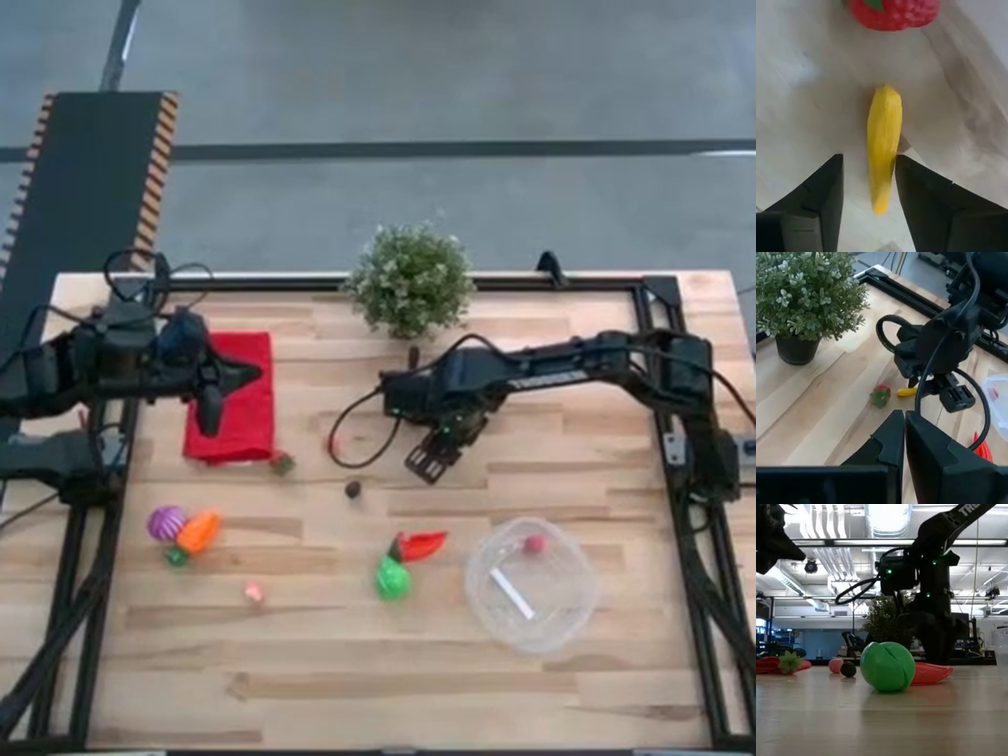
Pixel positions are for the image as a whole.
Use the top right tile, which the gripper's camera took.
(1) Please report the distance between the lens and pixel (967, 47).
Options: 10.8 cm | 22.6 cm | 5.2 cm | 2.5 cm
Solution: 10.8 cm
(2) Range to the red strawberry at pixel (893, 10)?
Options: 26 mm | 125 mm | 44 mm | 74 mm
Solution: 74 mm
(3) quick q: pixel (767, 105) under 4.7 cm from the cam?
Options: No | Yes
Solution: No
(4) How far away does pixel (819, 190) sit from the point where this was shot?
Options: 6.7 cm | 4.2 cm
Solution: 6.7 cm
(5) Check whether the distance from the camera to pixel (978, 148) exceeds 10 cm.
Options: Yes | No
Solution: Yes
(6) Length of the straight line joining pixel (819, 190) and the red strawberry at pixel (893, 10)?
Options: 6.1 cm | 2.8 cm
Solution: 6.1 cm
